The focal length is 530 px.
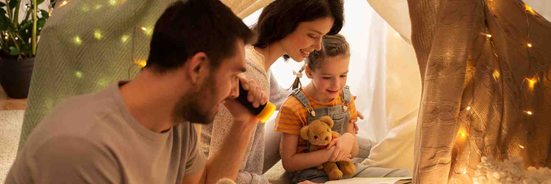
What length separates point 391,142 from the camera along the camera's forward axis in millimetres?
2148

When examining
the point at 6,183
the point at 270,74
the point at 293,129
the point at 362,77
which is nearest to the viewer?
the point at 6,183

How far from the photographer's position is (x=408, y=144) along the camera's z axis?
2.16m

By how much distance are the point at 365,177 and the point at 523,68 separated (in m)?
0.74

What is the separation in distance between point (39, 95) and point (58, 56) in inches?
4.3

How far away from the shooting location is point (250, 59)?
1520 millimetres

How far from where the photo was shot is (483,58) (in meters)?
1.29

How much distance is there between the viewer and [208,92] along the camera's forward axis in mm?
940

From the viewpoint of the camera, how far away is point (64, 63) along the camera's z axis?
1.32 m

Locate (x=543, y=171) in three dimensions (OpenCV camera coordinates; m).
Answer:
(0.63, 0.19, 1.24)

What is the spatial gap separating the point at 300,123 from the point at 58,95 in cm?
80

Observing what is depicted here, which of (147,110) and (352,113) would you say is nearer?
(147,110)

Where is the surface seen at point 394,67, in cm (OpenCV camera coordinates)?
(52, -11, 230)

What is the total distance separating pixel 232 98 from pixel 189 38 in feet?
0.93

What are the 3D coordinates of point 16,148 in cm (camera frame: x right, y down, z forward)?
(-125, 27, 256)

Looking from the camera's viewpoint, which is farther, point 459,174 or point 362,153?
point 362,153

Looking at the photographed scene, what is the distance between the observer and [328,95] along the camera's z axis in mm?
1822

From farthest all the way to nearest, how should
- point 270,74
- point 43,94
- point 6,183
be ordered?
point 270,74 → point 43,94 → point 6,183

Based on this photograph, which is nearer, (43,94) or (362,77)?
(43,94)

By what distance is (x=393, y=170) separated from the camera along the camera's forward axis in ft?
6.56

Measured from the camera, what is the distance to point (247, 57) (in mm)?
1527

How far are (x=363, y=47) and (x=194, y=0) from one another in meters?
1.66

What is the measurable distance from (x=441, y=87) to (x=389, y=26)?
108 centimetres
